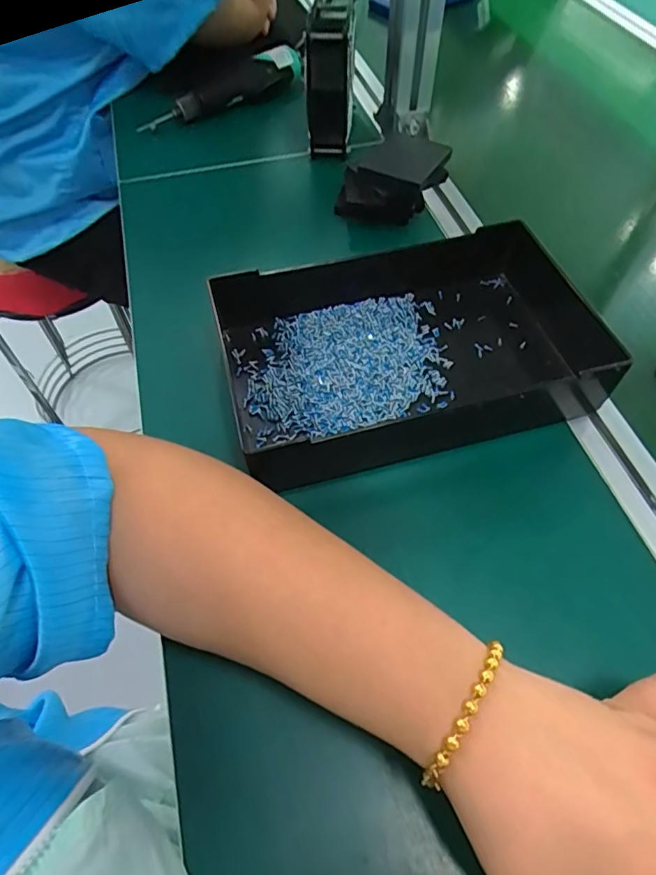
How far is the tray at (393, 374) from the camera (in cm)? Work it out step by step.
Opposite edges: (233, 414), (618, 339)
Real span across the line of sight ~ 28.8 cm
Apparent span = sqrt((618 - 233)**2 + (414 - 339)**2) = 392 px
Focal length ~ 530 px
Depth = focal length * real span / apparent span = 530 * 28.8 / 392 = 38.9 cm
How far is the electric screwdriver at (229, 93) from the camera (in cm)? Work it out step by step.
Opposite edges: (141, 133), (294, 48)
Real span across the line of sight ~ 21.8 cm
Apparent span = sqrt((294 - 141)**2 + (133 - 48)**2) = 175 px
Depth = focal length * real span / apparent span = 530 * 21.8 / 175 = 66.0 cm
